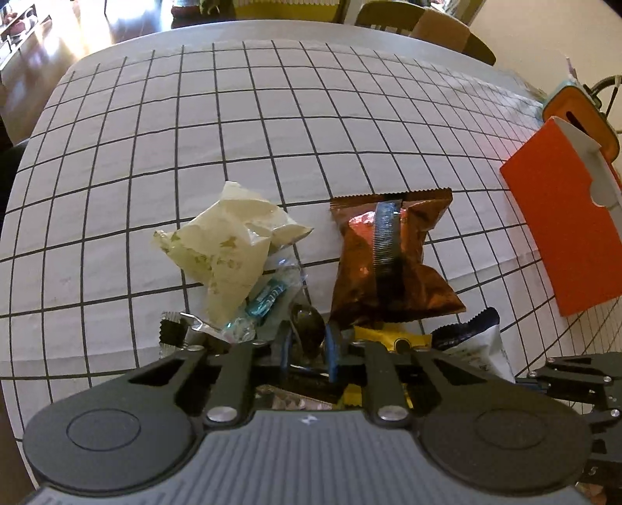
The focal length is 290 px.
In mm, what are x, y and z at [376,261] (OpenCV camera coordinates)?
(37, 2, 159)

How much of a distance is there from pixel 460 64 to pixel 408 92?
27.2cm

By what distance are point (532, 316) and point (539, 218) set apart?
4.69 inches

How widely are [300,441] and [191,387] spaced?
3.8cm

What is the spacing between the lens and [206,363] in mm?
86

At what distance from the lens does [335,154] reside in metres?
0.24

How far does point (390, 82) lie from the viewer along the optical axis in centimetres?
31.8

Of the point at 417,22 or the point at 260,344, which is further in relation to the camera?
the point at 417,22

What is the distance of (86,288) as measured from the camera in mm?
155

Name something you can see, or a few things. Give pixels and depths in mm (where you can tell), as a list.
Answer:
- crumpled cream wrapper (226, 241): 147 mm
- small dark brown wrapper (307, 326): 140 mm
- red-brown foil bag (389, 264): 155 mm
- grid-patterned tablecloth (233, 117): 236 mm
- orange box (560, 233)
- yellow packet (393, 338): 158 mm

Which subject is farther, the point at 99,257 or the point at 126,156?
the point at 126,156

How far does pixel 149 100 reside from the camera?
0.23 meters

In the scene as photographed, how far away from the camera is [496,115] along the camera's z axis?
37.3 centimetres

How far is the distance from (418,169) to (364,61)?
0.635ft

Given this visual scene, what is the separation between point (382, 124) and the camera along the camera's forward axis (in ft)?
0.91

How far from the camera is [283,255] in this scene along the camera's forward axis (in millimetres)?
197

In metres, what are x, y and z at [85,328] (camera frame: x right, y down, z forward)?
(-0.147, 0.046, 0.146)
